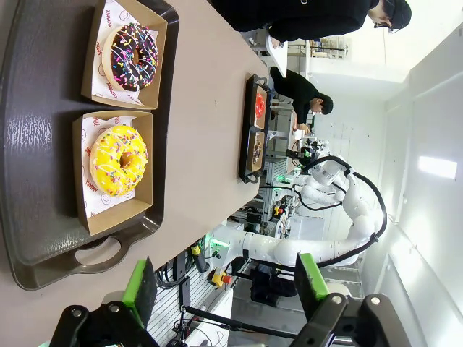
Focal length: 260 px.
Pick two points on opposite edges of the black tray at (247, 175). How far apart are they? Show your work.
Physical size: about 41.5 cm
Edges: (251, 181), (260, 77)
Apparent size = sqrt((260 - 251)^2 + (181 - 77)^2) = 104 px
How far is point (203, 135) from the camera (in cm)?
61.9
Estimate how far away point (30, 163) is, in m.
0.22
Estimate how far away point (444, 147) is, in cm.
247.4
